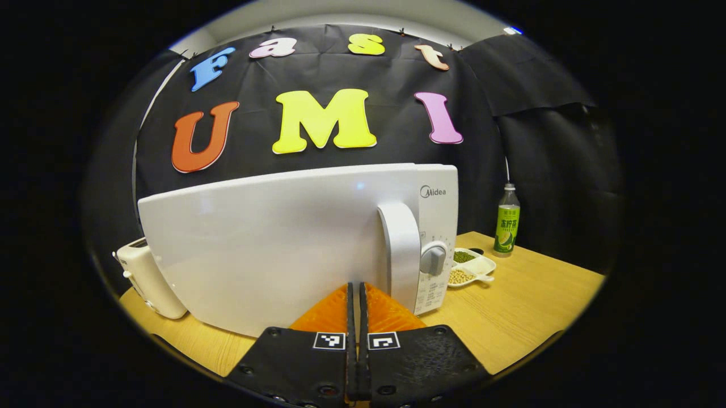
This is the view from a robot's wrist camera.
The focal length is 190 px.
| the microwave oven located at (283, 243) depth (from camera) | 13 centimeters. |
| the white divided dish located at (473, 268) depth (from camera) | 31 centimeters. |
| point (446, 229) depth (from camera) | 17 centimeters. |
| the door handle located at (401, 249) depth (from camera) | 12 centimeters. |
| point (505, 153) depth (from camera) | 63 centimeters. |
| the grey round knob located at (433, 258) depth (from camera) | 17 centimeters. |
